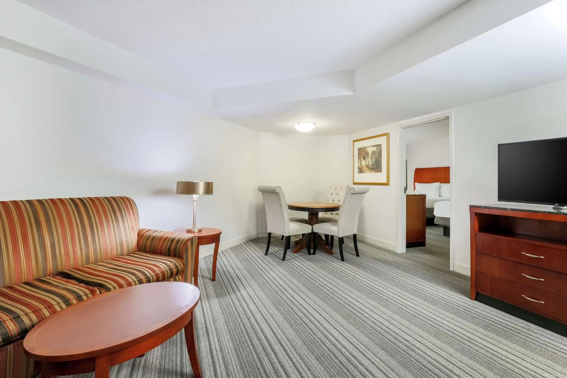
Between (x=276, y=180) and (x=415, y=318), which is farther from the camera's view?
(x=276, y=180)

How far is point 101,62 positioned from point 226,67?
119 cm

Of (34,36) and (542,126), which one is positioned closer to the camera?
(34,36)

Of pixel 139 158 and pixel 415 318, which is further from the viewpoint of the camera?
pixel 139 158

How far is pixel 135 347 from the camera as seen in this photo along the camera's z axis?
3.66 feet

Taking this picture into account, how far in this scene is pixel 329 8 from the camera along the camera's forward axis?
1930mm

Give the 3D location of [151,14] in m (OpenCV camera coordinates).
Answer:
(-1.03, -1.37, 2.04)

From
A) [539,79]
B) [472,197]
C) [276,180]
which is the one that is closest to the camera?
[539,79]

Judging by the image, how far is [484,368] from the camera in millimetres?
1557

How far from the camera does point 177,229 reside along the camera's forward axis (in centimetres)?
305

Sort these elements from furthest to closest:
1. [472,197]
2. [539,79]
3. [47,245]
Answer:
[472,197] → [539,79] → [47,245]

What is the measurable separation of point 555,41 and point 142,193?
387 cm

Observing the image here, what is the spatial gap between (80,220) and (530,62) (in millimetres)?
3835

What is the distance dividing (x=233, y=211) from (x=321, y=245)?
1.60m

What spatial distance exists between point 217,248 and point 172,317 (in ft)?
5.45

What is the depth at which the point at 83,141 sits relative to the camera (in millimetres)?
2469

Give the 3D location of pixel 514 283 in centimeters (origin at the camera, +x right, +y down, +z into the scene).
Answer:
(194, 79, 218)

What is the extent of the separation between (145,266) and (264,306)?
1069 millimetres

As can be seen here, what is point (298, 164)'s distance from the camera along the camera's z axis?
5523 millimetres

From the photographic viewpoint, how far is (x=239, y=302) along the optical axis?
2408mm

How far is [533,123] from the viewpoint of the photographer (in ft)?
8.44

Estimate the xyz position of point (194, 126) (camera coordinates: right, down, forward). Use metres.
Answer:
(-1.28, -0.89, 3.73)

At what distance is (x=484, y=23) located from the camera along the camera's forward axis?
5.62 feet
